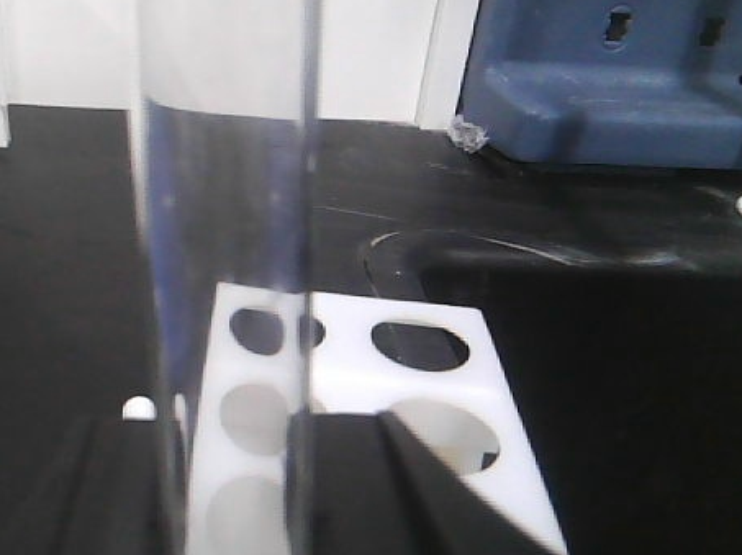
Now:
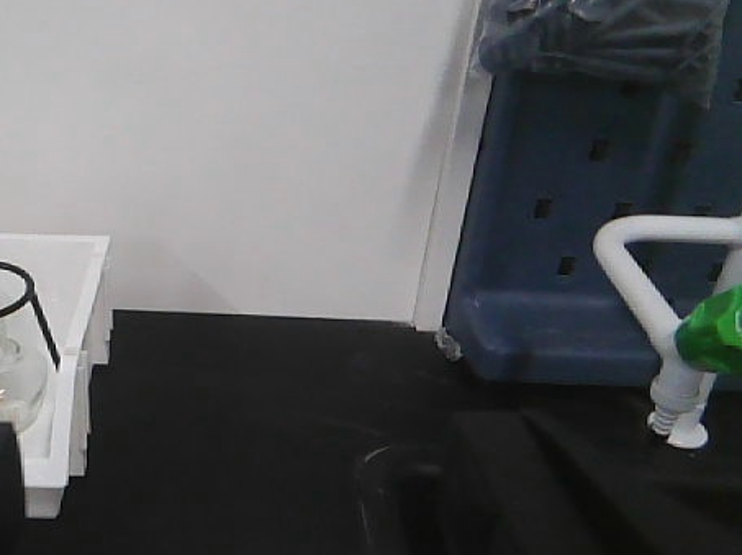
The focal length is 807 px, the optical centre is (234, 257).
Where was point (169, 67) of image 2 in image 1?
out of view
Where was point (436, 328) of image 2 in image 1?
[447, 124]
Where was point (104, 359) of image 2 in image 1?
out of view
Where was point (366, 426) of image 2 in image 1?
[367, 212]
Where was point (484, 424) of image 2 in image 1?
on the gripper
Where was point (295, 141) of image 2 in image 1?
out of view
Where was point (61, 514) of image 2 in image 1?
out of view
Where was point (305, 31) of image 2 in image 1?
out of view
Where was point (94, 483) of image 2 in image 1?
out of view
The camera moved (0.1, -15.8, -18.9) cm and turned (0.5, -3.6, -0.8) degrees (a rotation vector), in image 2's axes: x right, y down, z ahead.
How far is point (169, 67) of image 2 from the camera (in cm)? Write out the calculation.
Same point in image 1: out of view, so can't triangulate
Estimated depth: about 68.1 cm
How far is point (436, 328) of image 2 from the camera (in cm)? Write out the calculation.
Same point in image 1: (447, 124)
Lens distortion: small
With the camera's turn undone = (447, 124) rotated by (-0.5, 3.6, 0.8) degrees = (504, 132)
Parallax in y = 132 - 328 = -196 px
Pixels from centre = 132 - 257 = -125 px
Depth = (focal length * move down - pixels from centre * move ahead) / parallax = (807 * (-15.8) - (-125) * (-18.9)) / (-196) = (-12750.6 - 2362.5) / (-196) = -15113.1 / (-196) = 77.1 cm
